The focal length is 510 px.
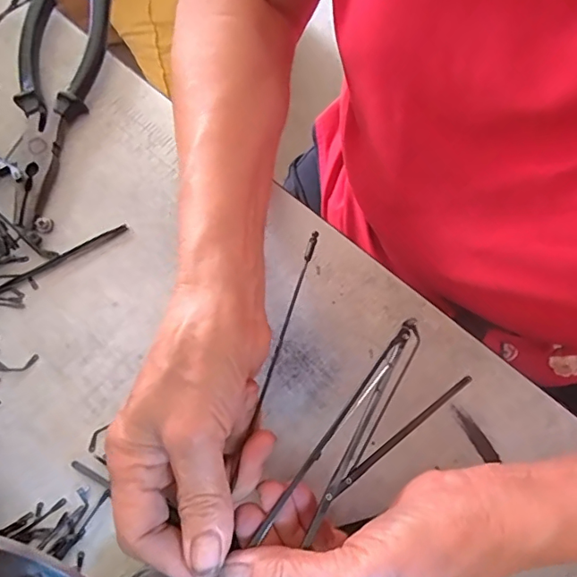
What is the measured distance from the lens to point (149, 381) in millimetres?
214

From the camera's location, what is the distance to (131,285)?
330mm

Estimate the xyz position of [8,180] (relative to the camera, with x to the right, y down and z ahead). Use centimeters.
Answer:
(-18.9, -7.3, 35.5)

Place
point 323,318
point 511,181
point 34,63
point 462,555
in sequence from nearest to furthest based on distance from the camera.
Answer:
point 462,555 → point 511,181 → point 323,318 → point 34,63

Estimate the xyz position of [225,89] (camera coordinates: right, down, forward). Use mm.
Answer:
(-33, -105, 272)

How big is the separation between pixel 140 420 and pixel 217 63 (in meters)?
0.187

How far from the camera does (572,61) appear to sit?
199 mm

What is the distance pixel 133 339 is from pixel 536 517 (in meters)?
0.237

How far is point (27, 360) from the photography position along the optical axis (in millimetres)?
317

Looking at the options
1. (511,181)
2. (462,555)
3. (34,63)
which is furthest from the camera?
(34,63)

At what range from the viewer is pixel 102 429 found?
0.304m

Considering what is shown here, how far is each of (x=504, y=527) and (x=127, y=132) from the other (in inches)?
12.91

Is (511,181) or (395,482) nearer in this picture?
(511,181)

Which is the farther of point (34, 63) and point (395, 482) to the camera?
point (34, 63)

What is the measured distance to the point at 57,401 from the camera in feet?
1.022

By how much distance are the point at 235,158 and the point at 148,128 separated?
0.415 feet

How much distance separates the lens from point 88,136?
1.190 feet

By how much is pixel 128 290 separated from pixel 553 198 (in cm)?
24.8

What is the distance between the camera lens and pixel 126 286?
33.0 cm

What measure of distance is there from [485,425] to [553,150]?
0.156 m

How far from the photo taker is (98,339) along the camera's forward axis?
0.320 m

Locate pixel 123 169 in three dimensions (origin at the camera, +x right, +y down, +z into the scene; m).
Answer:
(-0.112, -0.081, 0.355)
